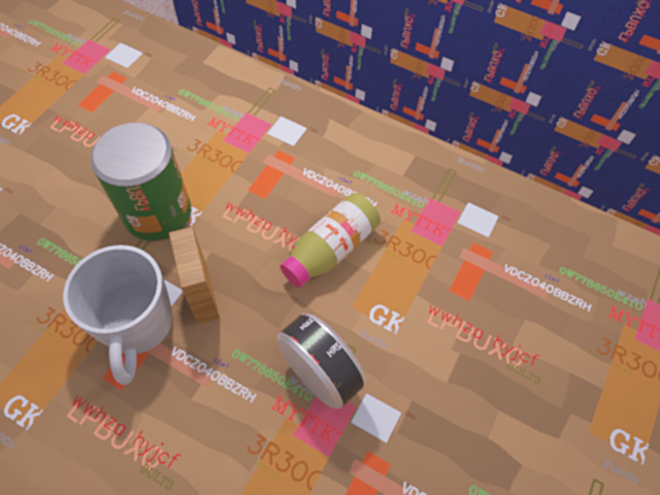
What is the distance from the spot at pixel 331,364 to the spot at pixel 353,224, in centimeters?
16.4cm

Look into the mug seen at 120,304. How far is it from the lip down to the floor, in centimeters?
7.3cm

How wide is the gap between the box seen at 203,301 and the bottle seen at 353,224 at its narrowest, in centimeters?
7.0cm

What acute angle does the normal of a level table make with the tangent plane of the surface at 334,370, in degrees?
58°

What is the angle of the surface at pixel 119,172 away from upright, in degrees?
90°

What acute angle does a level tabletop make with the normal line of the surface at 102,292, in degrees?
7°

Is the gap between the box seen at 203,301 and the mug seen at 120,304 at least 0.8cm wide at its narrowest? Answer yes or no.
Yes

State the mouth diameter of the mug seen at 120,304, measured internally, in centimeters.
7.7cm

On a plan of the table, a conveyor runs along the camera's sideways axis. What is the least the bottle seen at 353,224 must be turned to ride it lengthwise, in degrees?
46°

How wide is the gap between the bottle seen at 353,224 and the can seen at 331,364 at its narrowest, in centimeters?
4.3cm

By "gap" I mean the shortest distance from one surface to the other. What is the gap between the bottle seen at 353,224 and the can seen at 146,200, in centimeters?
11.9cm

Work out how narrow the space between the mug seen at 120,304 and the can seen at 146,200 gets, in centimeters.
4.6cm

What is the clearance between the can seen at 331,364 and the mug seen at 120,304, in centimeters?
10.6cm

